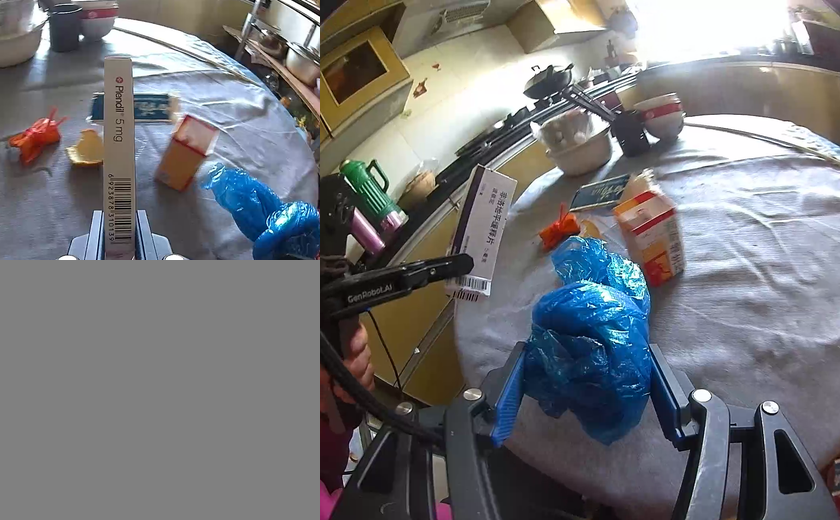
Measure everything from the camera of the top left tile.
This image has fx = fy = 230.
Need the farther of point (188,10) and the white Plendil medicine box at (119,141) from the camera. Point (188,10).
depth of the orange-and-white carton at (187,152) 0.250 meters.
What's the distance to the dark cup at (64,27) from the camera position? 0.451 meters.
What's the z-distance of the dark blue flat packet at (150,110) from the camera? 0.261 meters.
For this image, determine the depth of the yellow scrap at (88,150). 0.285 meters.
